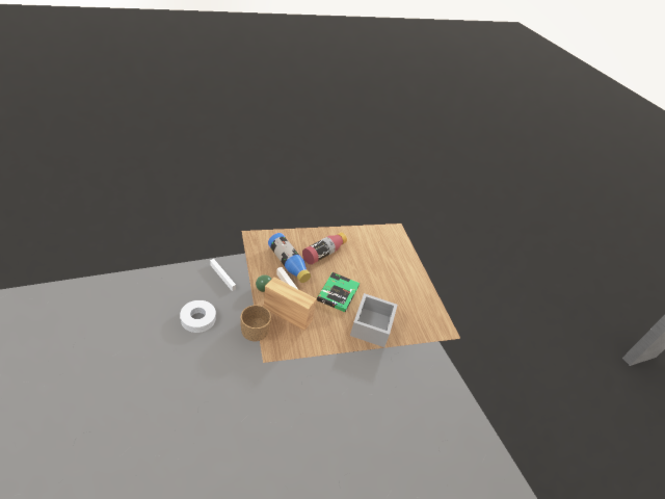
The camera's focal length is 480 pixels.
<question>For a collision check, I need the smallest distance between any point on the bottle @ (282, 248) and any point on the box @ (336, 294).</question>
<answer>1.5 inches</answer>
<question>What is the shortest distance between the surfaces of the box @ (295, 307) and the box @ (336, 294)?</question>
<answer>2.2 inches</answer>
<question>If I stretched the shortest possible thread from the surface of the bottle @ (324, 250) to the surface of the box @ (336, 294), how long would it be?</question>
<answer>1.8 inches</answer>
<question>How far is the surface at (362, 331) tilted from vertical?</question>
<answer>1°</answer>
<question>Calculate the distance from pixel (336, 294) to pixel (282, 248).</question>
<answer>6.8 inches</answer>
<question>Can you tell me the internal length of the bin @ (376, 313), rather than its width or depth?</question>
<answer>3.0 inches</answer>
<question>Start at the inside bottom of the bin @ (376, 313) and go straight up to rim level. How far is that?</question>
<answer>1.6 inches</answer>
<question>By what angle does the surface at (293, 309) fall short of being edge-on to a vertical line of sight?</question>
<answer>0°</answer>
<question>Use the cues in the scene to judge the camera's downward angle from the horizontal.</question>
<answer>42°</answer>
